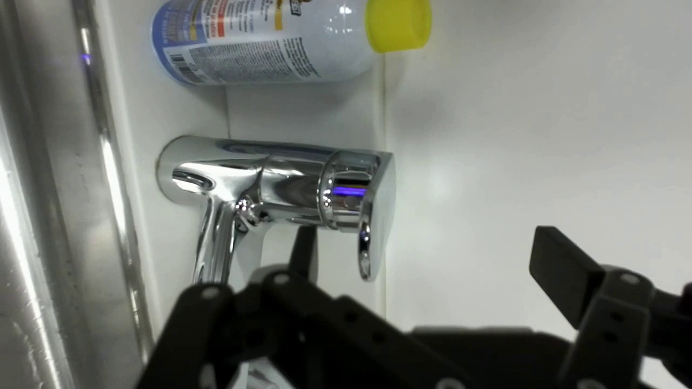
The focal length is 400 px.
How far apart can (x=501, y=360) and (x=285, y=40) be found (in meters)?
0.208

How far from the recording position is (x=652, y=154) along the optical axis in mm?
229

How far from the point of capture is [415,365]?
74 millimetres

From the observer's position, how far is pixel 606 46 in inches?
8.89

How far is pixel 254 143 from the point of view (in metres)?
0.283

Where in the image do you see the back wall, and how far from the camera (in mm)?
[471, 135], 275 mm

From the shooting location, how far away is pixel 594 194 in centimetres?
24.8

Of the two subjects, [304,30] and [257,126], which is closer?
[304,30]

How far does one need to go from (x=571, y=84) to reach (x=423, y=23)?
9.7 cm

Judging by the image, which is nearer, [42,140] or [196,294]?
[196,294]

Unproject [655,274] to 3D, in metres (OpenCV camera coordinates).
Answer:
(0.187, 0.048, 0.243)

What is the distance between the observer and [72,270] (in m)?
0.351

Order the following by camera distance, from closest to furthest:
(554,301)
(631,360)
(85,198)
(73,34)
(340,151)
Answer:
(631,360)
(554,301)
(340,151)
(73,34)
(85,198)

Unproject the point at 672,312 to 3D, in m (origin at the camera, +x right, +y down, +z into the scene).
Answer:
(0.090, 0.033, 0.111)

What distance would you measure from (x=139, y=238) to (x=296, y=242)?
229 mm

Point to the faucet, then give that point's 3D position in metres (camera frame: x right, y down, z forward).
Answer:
(287, 184), at (-0.040, -0.007, 0.254)

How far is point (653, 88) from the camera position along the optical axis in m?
0.221

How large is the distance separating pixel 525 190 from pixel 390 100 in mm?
115

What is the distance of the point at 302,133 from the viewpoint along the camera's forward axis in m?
0.332

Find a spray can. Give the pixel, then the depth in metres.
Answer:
(260, 48), 0.246 metres
